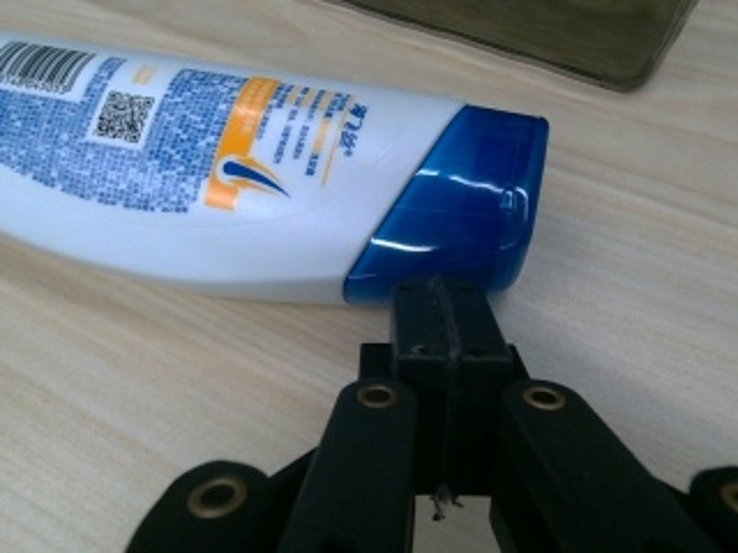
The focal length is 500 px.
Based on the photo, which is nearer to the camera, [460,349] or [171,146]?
[460,349]

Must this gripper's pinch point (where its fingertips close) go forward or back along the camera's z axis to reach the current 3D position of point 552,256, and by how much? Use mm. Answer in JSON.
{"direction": "forward", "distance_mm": 21}

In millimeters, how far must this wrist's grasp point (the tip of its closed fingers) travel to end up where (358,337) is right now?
25

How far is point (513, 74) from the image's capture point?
0.517 ft

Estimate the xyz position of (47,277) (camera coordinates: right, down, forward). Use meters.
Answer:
(-0.092, 0.000, 0.145)

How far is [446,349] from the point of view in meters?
0.077

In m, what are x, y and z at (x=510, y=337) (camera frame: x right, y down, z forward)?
(0.036, 0.015, 0.126)

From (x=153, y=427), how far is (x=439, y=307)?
83 mm

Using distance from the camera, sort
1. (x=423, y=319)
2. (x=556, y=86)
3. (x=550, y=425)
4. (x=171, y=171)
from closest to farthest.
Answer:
1. (x=550, y=425)
2. (x=423, y=319)
3. (x=171, y=171)
4. (x=556, y=86)

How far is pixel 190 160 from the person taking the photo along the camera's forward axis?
11.3 cm

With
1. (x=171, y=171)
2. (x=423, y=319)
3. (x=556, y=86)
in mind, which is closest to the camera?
(x=423, y=319)

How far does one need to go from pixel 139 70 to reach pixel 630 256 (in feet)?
0.438

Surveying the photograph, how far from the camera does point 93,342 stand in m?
0.137

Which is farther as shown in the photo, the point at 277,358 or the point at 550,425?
the point at 277,358

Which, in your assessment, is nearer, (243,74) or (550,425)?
(550,425)

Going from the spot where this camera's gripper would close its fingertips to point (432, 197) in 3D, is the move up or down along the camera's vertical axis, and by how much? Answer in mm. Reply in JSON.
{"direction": "up", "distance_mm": 24}

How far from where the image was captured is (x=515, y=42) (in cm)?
15.4

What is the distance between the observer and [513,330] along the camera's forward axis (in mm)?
127

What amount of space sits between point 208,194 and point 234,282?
0.021m

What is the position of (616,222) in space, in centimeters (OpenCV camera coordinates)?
(6.8, -1.5, 13.5)

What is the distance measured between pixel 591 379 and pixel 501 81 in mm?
95

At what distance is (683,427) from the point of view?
0.114 m

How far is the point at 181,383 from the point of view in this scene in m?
0.130

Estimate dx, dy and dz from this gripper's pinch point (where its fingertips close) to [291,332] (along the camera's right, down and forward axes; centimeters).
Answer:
(-3.2, 0.8, 2.0)

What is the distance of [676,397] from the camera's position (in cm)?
11.7
